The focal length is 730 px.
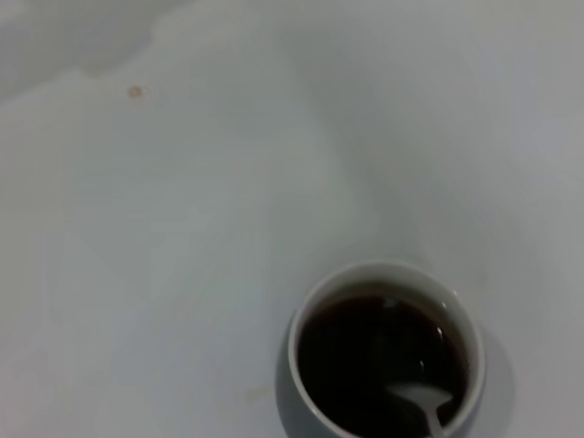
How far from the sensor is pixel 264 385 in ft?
1.205

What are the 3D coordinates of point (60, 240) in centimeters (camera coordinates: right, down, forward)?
(-12.6, 1.2, 40.5)

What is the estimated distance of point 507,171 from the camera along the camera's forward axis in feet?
1.386

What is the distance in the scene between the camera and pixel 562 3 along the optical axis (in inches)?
18.85

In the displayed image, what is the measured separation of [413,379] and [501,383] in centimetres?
5.1

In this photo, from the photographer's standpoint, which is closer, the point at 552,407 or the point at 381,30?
the point at 552,407

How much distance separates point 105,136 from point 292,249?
5.23 inches

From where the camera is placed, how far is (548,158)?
0.426 m

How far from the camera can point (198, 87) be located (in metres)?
0.451

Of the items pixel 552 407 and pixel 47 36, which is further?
pixel 47 36

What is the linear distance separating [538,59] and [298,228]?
193 mm

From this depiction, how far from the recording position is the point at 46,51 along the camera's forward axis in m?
0.465

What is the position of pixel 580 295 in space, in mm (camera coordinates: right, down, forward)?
(154, 41, 388)

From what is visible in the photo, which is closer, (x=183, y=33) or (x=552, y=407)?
(x=552, y=407)

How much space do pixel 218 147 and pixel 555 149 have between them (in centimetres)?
19.9

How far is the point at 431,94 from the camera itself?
1.467 ft

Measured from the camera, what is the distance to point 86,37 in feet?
1.539

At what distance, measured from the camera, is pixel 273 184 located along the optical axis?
16.52 inches

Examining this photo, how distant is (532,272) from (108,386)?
0.230 m

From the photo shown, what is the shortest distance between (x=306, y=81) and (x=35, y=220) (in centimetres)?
17.9

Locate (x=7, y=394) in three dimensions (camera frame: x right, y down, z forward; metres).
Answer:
(-0.140, 0.086, 0.367)
